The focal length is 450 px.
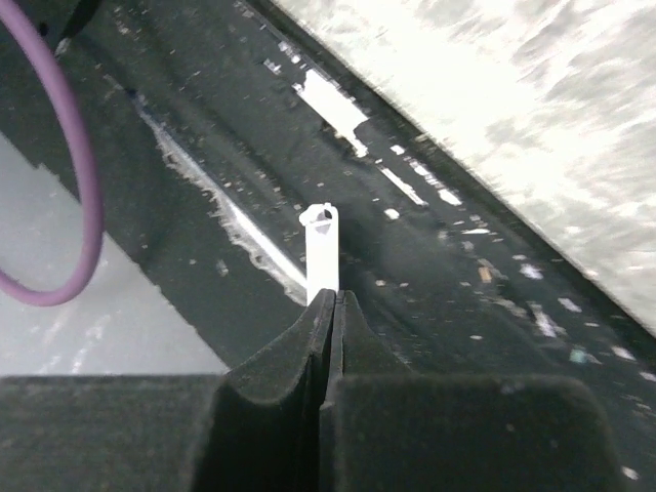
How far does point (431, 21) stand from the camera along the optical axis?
6.01 inches

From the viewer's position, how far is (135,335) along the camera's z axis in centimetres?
21.2

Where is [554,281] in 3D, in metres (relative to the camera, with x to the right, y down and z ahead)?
(0.076, 0.012, 0.145)

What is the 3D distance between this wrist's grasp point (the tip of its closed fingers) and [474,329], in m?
0.051

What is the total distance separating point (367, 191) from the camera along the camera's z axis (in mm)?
166

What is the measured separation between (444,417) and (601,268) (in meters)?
0.136

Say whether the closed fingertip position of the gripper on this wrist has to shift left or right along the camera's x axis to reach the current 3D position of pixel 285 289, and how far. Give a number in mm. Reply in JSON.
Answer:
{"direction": "left", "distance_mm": 19}

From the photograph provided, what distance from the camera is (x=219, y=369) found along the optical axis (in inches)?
7.70

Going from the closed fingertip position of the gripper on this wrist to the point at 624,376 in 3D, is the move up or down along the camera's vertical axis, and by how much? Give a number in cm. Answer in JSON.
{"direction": "down", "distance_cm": 2.5}

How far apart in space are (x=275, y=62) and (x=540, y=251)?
0.400 feet

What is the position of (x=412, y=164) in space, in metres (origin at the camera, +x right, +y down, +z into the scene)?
(0.031, -0.029, 0.159)

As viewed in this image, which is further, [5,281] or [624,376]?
[5,281]

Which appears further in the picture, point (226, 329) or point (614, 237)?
point (226, 329)

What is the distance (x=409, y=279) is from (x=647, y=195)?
0.081 meters

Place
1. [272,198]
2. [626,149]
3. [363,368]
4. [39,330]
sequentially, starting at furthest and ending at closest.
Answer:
1. [39,330]
2. [272,198]
3. [626,149]
4. [363,368]

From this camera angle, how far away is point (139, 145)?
198 millimetres

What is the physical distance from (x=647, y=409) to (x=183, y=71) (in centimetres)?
21.3

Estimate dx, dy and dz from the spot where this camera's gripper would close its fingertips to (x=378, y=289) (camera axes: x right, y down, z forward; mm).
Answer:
(17, -2, 18)

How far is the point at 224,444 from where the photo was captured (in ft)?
0.122

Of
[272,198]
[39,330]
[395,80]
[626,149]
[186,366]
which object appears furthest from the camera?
[39,330]

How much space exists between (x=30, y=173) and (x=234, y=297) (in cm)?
12.8

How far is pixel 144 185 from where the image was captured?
0.199 metres

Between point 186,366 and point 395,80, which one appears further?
point 186,366

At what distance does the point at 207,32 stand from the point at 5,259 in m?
0.162

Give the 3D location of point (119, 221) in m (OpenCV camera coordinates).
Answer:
(-0.095, -0.011, 0.207)

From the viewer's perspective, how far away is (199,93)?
18.8 cm

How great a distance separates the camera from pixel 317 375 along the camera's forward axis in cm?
8.0
